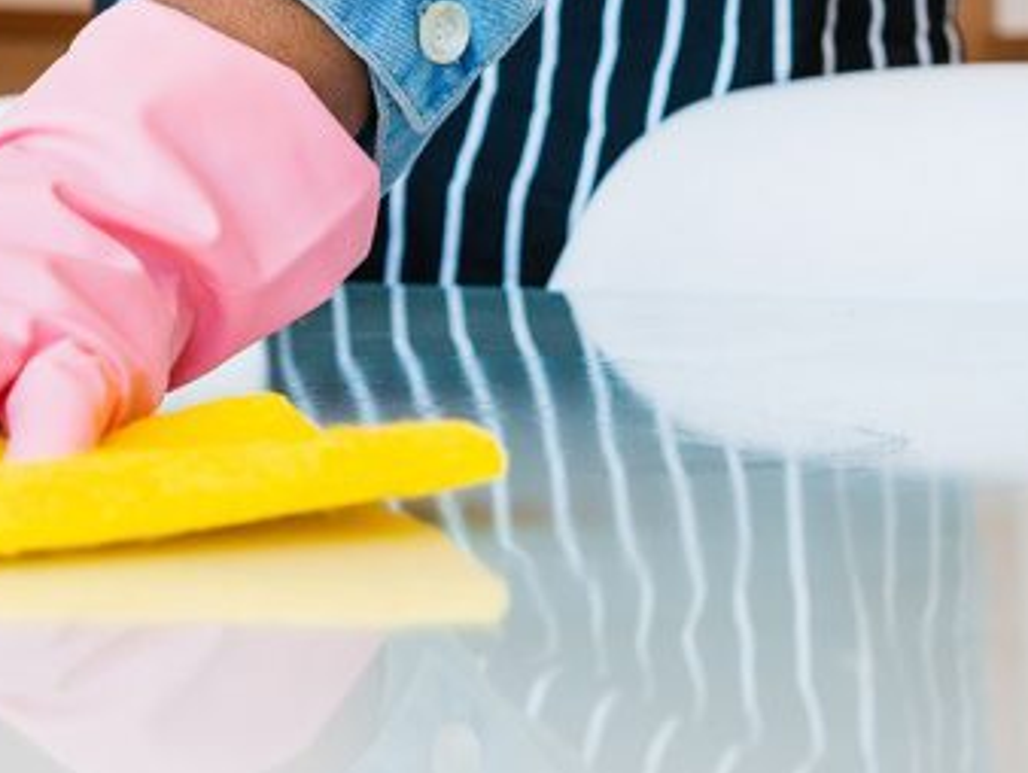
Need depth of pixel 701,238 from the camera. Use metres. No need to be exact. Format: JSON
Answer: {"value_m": 1.5}
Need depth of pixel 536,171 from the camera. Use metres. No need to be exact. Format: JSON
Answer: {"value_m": 1.8}
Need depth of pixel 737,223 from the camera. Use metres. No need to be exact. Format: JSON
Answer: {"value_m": 1.5}
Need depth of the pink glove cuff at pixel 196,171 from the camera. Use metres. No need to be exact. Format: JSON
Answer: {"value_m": 1.1}
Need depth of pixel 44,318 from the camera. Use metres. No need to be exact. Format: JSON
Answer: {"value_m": 1.0}
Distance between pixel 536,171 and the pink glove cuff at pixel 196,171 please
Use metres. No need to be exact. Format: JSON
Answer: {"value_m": 0.7}
